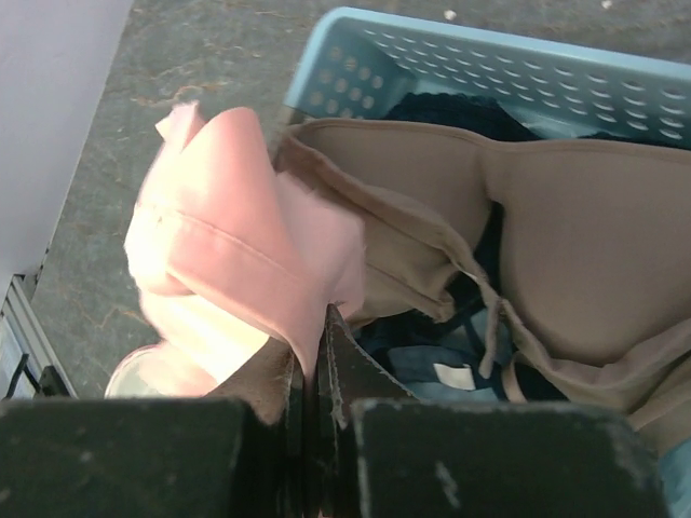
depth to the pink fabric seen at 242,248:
109 mm
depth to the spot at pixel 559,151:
228 mm
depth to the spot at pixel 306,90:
290 mm
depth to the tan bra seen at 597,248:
215 mm
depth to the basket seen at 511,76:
250 mm
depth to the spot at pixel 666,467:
229 mm
